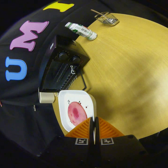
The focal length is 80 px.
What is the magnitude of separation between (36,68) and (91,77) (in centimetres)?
66.1

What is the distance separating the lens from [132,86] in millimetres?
214

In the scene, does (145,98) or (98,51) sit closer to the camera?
(145,98)

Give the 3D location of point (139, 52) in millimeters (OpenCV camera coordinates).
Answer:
(180, -125, 189)

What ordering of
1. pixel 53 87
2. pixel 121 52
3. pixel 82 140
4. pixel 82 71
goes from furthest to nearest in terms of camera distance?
1. pixel 53 87
2. pixel 82 71
3. pixel 121 52
4. pixel 82 140

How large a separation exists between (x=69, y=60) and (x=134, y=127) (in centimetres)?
40.4

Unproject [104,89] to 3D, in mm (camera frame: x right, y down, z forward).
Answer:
(82, 24, 300)

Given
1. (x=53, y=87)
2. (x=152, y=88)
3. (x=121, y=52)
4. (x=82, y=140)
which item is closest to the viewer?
(x=82, y=140)

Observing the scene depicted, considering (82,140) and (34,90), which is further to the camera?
(34,90)

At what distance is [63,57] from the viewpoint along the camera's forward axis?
27.6cm

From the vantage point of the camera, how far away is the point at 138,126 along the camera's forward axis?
173 millimetres

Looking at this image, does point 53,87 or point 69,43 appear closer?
point 69,43

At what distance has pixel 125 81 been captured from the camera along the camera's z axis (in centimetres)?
23.4

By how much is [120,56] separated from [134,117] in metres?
0.263

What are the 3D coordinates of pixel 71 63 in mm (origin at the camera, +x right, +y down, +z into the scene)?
(-62, -109, 337)

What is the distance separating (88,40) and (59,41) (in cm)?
18.9

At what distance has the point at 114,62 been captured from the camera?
0.265 m

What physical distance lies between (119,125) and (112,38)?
0.428 metres

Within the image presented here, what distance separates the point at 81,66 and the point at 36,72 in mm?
627

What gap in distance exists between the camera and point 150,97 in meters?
0.165

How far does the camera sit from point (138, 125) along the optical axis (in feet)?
0.581

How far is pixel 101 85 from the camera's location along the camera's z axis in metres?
0.311

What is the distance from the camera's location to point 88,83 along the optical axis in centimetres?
36.6
